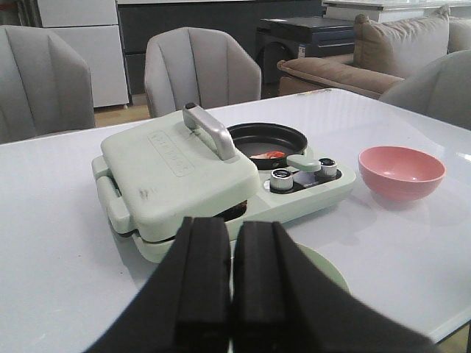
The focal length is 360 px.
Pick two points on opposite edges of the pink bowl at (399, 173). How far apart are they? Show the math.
Real span ≈ 12.7 cm
Opposite edges: (360, 173), (444, 173)
Span in the image = 444 - 360 = 84 px
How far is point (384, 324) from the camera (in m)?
0.066
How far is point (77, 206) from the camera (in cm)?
59.8
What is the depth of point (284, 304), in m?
0.081
